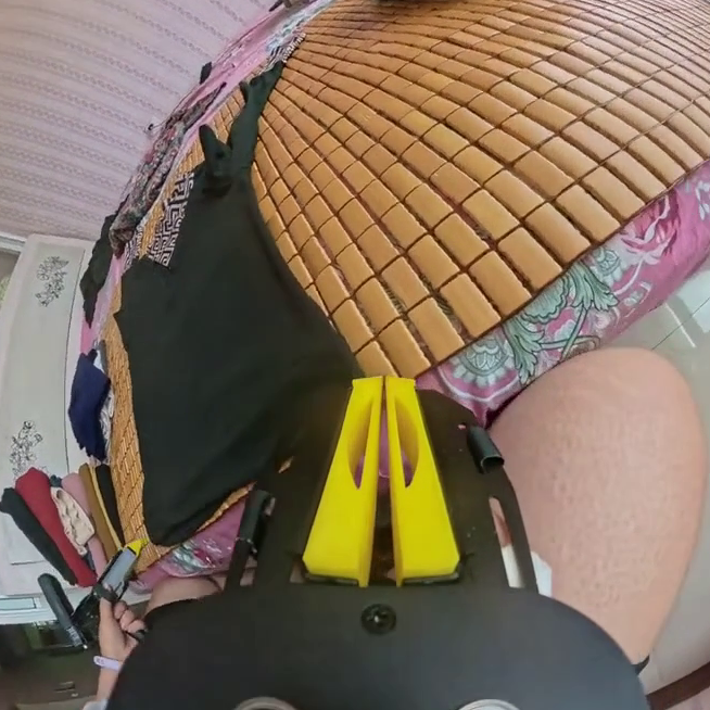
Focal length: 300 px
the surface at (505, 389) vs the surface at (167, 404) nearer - The surface at (505, 389).
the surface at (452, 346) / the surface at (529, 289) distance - 2 inches.
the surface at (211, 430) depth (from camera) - 11 inches.
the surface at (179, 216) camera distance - 19 inches.
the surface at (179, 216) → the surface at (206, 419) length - 16 inches.
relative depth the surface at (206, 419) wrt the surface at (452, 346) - 5 inches.
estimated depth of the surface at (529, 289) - 6 inches.
